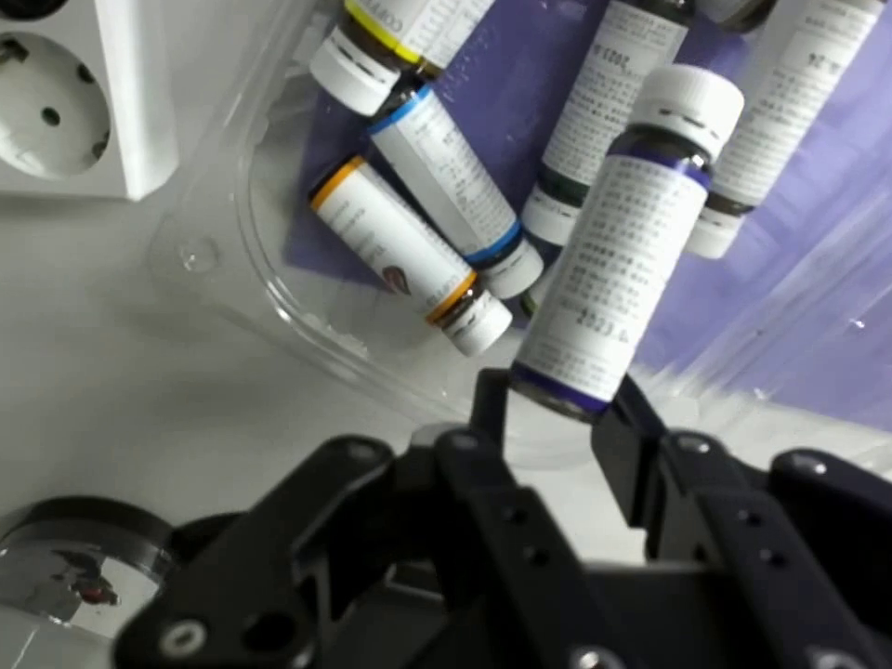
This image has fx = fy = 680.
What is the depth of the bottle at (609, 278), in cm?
14.7
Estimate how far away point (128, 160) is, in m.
0.20
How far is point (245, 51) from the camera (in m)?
0.22
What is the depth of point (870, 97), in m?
0.22
